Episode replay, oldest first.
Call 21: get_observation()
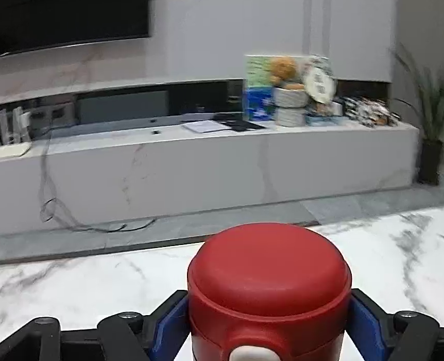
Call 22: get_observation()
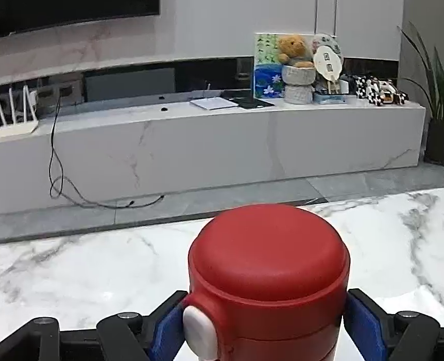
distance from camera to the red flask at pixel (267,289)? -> roughly 0.4 feet
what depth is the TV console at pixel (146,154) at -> roughly 4.8 feet
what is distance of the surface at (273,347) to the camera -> roughly 0.4 feet
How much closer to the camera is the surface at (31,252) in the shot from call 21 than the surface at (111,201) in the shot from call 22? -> 0.7 feet
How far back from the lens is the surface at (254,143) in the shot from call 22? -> roughly 5.0 feet
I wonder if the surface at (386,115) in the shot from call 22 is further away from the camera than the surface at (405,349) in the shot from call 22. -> yep
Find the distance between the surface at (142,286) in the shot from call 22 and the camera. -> roughly 1.3 feet
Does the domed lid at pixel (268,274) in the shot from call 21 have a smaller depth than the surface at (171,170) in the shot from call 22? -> yep
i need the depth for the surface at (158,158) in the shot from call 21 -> roughly 4.7 feet
